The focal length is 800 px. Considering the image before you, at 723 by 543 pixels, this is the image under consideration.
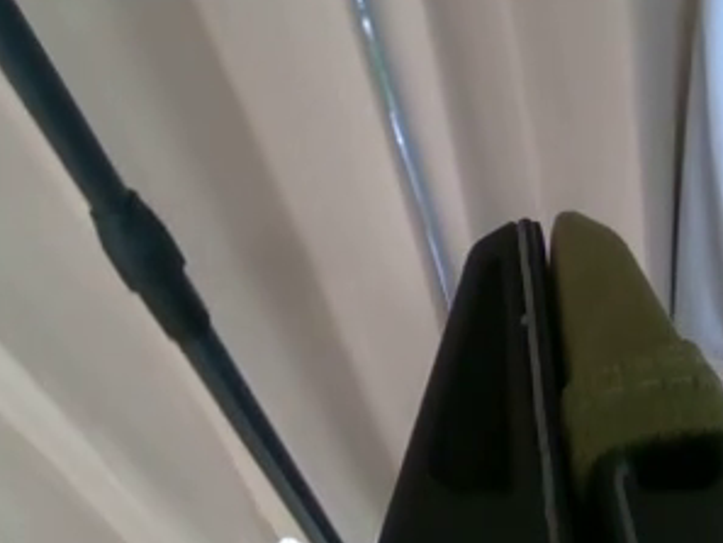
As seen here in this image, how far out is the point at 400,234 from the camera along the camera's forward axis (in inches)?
29.49

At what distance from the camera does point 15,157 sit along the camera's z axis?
685 mm

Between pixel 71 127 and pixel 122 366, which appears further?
pixel 122 366

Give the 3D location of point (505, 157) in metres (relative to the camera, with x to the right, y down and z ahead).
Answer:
(0.135, -0.107, 0.736)

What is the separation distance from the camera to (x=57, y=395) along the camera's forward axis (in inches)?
32.99

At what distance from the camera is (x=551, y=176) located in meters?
0.766

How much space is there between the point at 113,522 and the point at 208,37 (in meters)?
0.701

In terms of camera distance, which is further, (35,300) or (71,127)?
(35,300)

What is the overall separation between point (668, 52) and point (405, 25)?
236 millimetres

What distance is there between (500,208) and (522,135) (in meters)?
0.078

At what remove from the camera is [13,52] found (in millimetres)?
374

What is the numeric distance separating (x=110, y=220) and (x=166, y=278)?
0.046 metres

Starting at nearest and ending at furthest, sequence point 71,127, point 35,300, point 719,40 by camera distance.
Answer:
point 71,127 < point 719,40 < point 35,300

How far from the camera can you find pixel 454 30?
2.056ft

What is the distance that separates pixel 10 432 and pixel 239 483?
0.285 meters

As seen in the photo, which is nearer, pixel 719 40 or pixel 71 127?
pixel 71 127

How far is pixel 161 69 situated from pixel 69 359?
323 mm

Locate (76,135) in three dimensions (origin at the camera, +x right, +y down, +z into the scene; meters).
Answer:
(-0.132, -0.064, 0.399)

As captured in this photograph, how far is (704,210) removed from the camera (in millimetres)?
722

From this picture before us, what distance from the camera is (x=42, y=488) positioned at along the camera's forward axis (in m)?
1.009

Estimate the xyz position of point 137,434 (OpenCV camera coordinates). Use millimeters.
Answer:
(-246, 183, 927)

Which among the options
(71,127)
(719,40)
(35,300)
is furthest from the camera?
(35,300)

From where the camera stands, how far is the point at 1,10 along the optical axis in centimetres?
36.6
